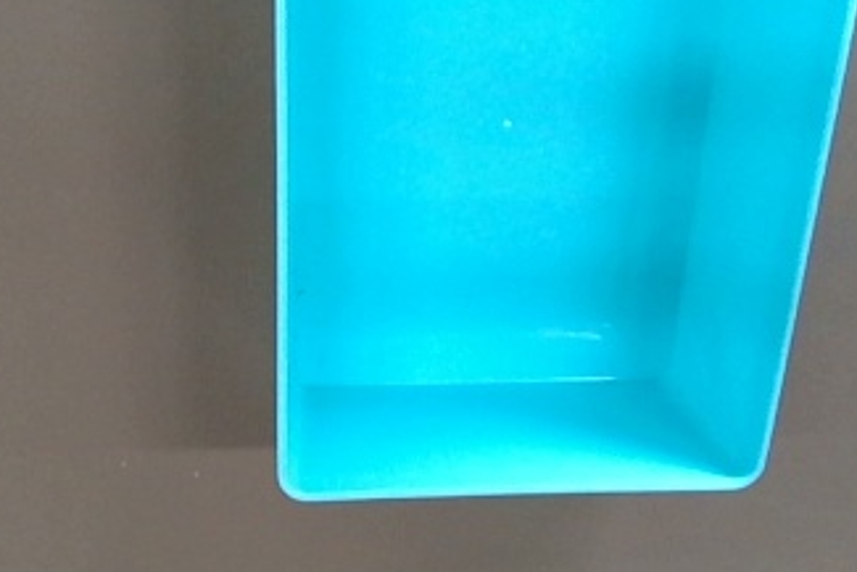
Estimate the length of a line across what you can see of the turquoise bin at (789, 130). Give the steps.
Real span ≈ 26.0 cm
Edge pixels: (278, 133), (831, 133)
Span in the image = 831 - 278 = 553 px
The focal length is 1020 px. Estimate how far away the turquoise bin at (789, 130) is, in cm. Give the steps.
Distance = focal length · real span / span in the image = 1020 · 26.0 / 553 = 48.0 cm
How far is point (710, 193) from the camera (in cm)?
53.7
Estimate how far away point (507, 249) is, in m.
0.561
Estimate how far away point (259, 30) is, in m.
0.510
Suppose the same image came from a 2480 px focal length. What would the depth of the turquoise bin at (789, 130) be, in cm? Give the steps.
Distance = focal length · real span / span in the image = 2480 · 26.0 / 553 = 116.6 cm
